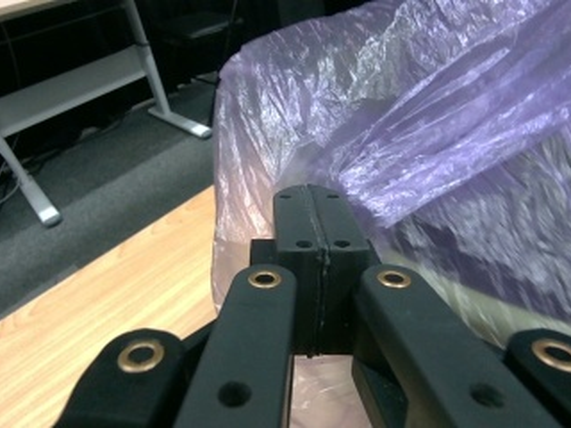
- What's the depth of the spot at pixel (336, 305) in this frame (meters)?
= 0.086
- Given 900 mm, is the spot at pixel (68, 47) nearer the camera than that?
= Nope
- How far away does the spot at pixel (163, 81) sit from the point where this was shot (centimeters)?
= 210.8
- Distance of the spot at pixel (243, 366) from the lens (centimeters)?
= 5.4
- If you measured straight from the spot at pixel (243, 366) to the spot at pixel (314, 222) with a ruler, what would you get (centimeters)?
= 4.7
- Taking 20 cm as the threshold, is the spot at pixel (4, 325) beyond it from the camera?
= Yep
